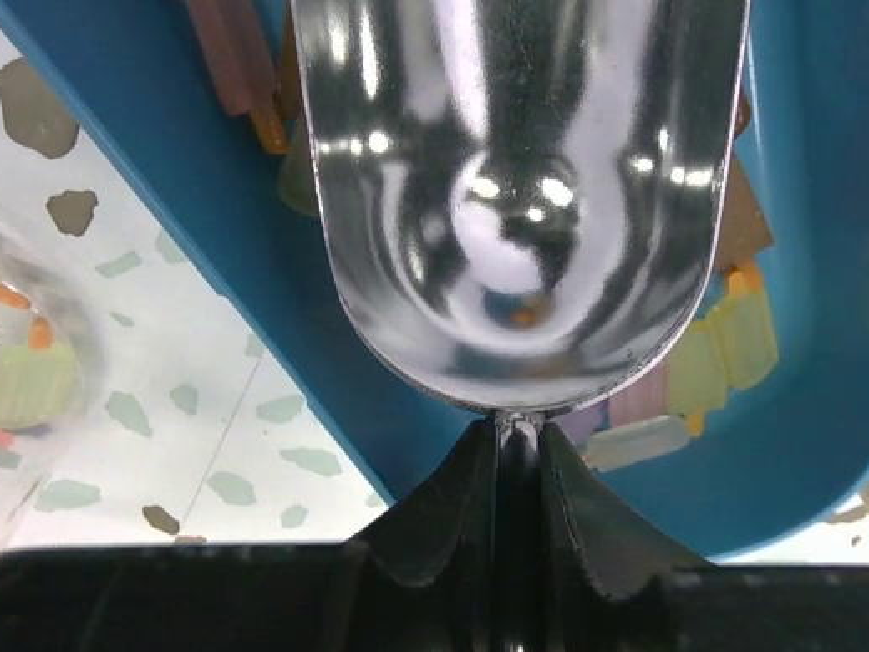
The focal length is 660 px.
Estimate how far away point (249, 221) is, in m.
0.11
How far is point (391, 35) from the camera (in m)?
0.10
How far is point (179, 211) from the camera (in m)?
0.09
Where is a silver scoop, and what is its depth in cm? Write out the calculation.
Location: (522, 106)
Opposite edges: (318, 194), (722, 194)
Size in pixels = 722 - 318 = 404 px
Actual size ≈ 6.7 cm
Distance from the camera = focal length * actual size / size in pixels = 660 * 6.7 / 404 = 10.9 cm
